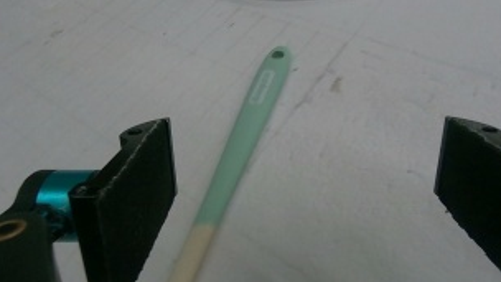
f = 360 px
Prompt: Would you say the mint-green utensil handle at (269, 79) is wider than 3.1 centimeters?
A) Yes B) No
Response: B)

